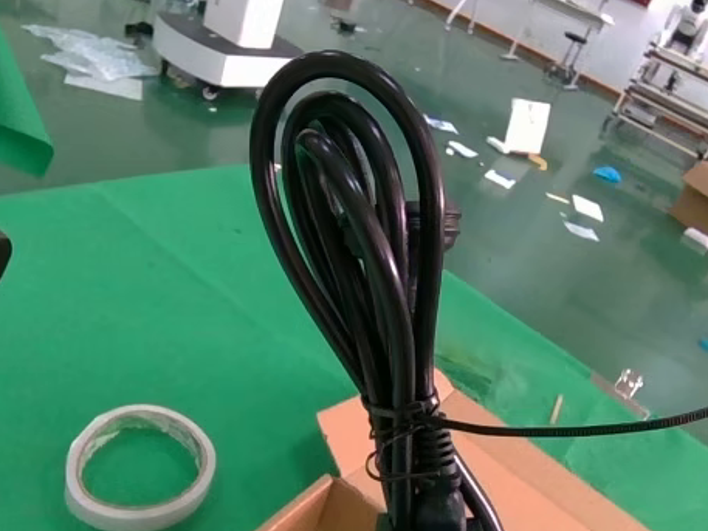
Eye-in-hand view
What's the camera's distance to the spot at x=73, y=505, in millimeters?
357
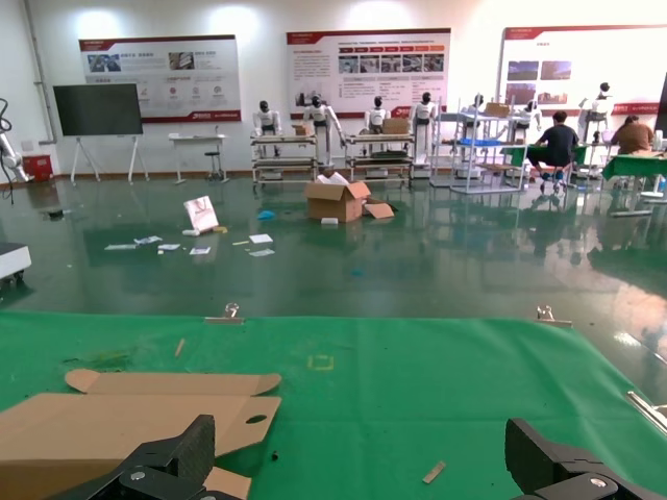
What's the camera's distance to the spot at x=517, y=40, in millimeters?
6427
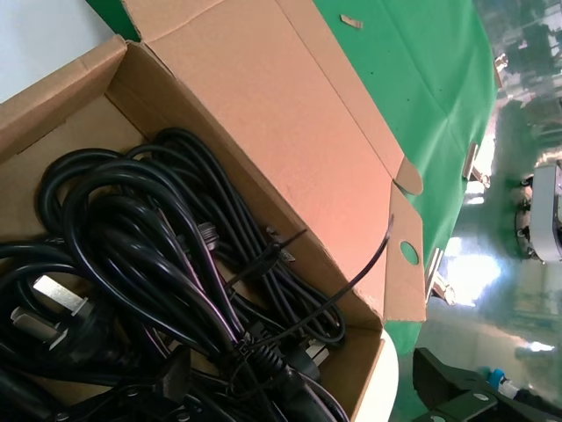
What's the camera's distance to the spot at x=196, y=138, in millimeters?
192
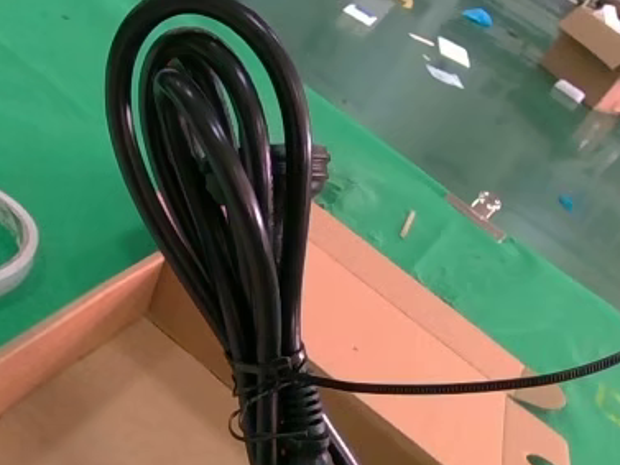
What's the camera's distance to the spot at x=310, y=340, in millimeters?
385
